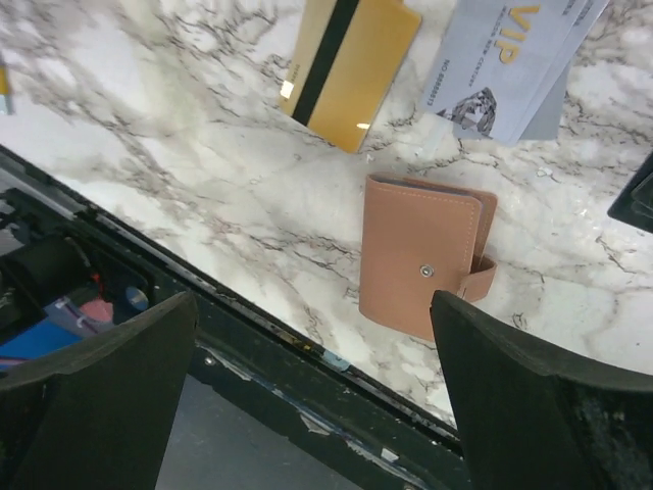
In camera coordinates, pixel column 284, row 228 has a depth of 31 centimetres.
The distance from pixel column 345, row 457 to pixel column 512, row 406 is 38 centimetres.
Pixel column 586, row 345 and pixel column 236, row 426 are 38 centimetres apart.
A string stretched from pixel column 221, row 361 to pixel column 284, row 228 would measure 19 centimetres.
